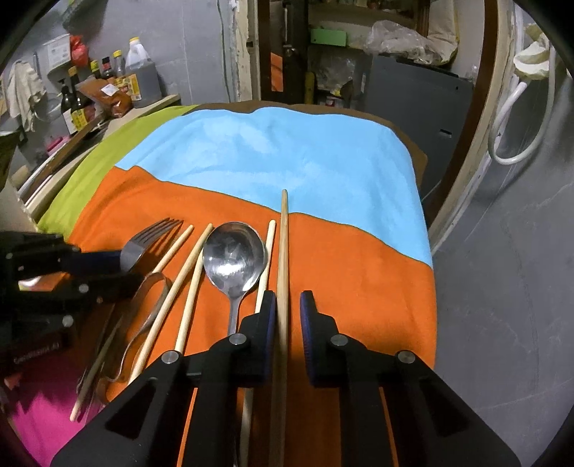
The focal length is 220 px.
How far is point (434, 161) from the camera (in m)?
0.812
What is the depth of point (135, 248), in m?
0.133
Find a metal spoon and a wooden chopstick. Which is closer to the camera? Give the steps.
Metal spoon: at (234, 250), depth ≈ 13.1 cm
Wooden chopstick: at (280, 362), depth ≈ 9.8 cm
Depths: 9.8 < 13.1
Closer to the camera: wooden chopstick
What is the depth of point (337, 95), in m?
1.298
